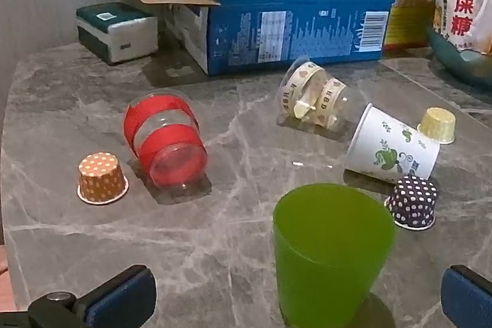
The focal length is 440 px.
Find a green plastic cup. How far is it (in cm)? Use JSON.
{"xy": [335, 235], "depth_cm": 25.5}
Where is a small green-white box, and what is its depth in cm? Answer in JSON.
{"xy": [114, 31], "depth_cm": 56.5}
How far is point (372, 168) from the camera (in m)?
0.40
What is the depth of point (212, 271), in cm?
31.2
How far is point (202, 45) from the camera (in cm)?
57.0
